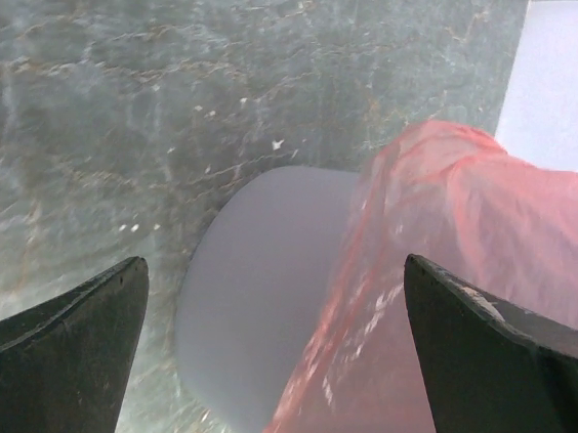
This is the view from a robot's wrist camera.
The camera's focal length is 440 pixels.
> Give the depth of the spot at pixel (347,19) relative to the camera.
around 33.4 cm
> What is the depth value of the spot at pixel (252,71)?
around 26.6 cm
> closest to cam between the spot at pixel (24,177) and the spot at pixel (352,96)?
the spot at pixel (24,177)
